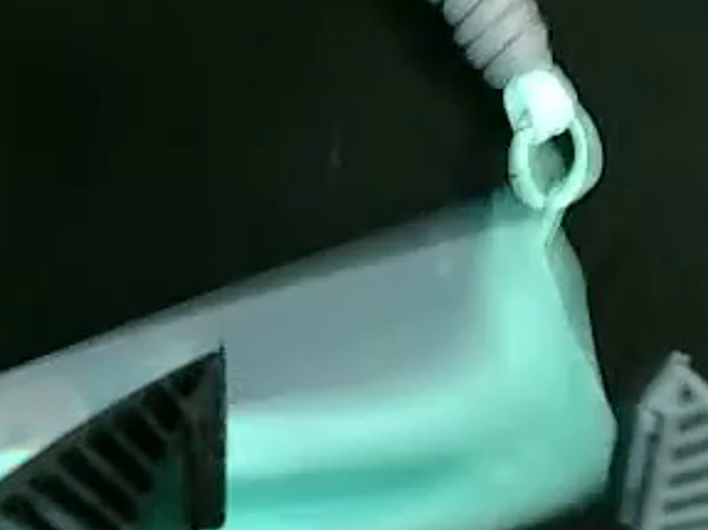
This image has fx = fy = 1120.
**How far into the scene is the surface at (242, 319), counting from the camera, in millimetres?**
238 millimetres.

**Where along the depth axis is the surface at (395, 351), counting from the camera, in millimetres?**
217 millimetres.

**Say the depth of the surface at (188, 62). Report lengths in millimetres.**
232 millimetres.

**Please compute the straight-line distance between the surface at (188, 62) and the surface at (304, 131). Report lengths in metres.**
0.028 metres.

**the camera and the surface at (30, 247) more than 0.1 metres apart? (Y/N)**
Y.

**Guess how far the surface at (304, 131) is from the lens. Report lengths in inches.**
9.2 inches.

